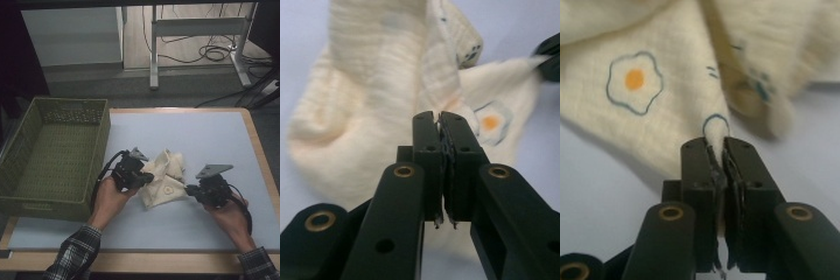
please estimate depth for the fabric at column 637, row 82
Give it in cm. Answer in a sentence. The distance from the camera to the fabric at column 637, row 82 comes out to 12.6 cm.
What's the distance from my viewpoint to the surface at column 642, row 130 in cm? Answer in a sentence. The z-distance from the camera to the surface at column 642, row 130 is 11.8 cm.
What distance is the surface at column 780, row 259 from the camera at in cm? Answer in a sentence. The surface at column 780, row 259 appears at a camera distance of 6.5 cm.
What's the extra depth of the surface at column 567, row 28 beyond the surface at column 764, row 171 in cm? Answer in a sentence. Along the optical axis, the surface at column 567, row 28 is offset behind the surface at column 764, row 171 by 4.2 cm.
The surface at column 734, row 17 and the surface at column 737, row 221: which is further from the camera? Answer in a sentence. When the surface at column 734, row 17 and the surface at column 737, row 221 are compared by camera distance, the farther is the surface at column 734, row 17.
From this vantage point, how far off is the surface at column 610, row 70 in cm? Answer in a sentence. The estimated depth of the surface at column 610, row 70 from the camera is 13.2 cm.
